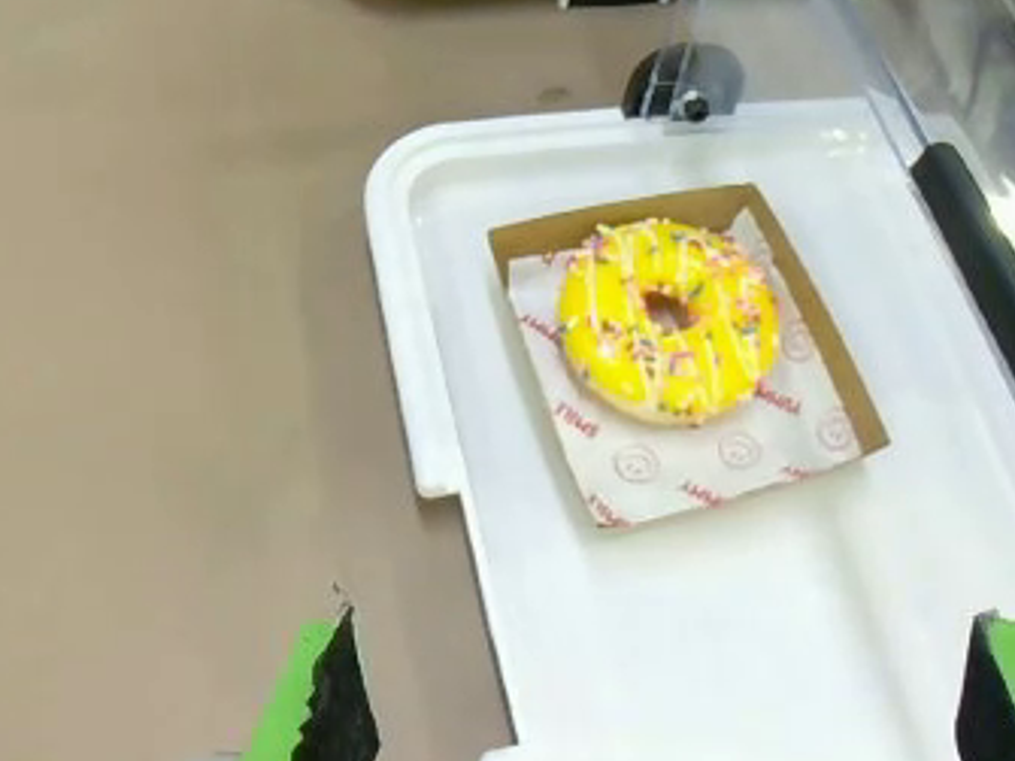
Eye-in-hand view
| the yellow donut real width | 0.092 metres |
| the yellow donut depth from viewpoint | 0.451 metres |
